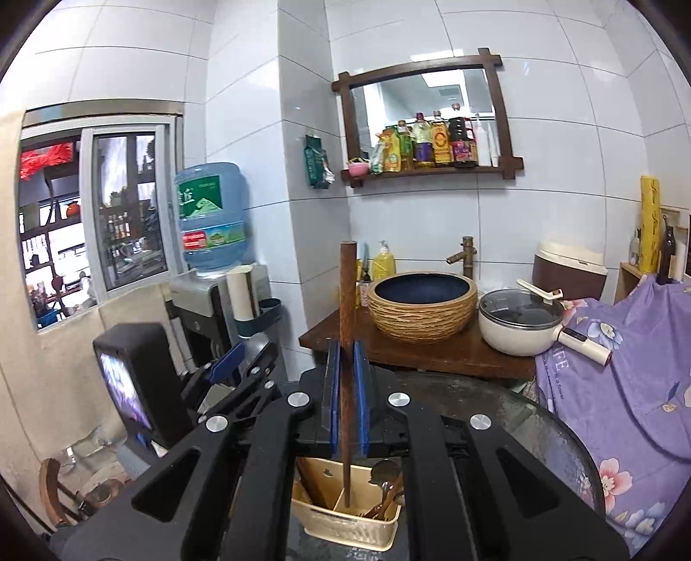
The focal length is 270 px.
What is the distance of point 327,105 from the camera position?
1.020m

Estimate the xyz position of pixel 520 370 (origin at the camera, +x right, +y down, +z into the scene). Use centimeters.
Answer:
(47.6, 25.0, 57.8)

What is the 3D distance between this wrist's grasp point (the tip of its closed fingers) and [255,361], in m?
0.122

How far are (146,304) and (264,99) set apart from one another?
93.0 cm

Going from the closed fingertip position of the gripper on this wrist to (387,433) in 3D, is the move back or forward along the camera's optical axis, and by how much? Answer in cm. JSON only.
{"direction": "back", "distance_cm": 6.2}

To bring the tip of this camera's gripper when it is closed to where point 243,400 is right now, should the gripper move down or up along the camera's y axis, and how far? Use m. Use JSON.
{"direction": "down", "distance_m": 0.054}

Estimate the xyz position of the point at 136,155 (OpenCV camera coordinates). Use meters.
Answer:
(-0.889, -0.522, 0.773)

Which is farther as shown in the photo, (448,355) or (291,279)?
(291,279)

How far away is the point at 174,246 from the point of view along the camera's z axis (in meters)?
0.983

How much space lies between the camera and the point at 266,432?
2.43 inches

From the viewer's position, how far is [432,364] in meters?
0.702

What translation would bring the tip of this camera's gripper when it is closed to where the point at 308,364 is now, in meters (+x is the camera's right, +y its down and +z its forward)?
(-0.157, 0.323, 0.930)

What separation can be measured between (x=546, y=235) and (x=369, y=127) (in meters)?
0.888

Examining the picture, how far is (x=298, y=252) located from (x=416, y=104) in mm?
802

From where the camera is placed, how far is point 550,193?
0.773m

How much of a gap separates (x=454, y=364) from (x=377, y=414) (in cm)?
69.5

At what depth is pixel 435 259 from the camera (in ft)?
3.579

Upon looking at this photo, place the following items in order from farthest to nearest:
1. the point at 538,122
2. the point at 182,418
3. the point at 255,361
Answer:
the point at 538,122
the point at 255,361
the point at 182,418

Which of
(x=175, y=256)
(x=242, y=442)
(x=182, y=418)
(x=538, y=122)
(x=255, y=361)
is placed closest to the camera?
(x=242, y=442)

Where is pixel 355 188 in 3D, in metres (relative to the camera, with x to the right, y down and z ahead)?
(0.044, -0.413, 1.179)

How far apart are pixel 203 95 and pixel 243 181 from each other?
599mm

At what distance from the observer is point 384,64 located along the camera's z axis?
0.912 meters

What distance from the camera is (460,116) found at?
78.0cm

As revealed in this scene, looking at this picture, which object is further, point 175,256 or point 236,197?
point 175,256

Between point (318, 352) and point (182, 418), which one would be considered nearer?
point (182, 418)

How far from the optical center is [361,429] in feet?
0.228

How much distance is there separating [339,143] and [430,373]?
1034 mm
